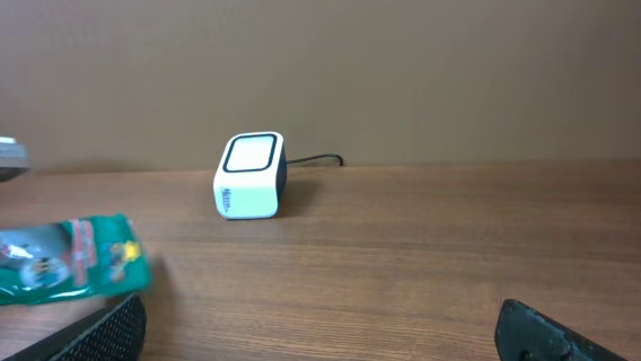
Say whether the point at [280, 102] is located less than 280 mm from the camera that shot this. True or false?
False
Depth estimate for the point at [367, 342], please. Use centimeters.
30.6 cm
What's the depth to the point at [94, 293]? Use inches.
12.8 in
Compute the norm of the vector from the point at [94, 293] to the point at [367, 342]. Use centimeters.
24.5 cm
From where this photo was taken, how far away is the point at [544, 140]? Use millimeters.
557 mm
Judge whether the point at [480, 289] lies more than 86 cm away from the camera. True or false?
False
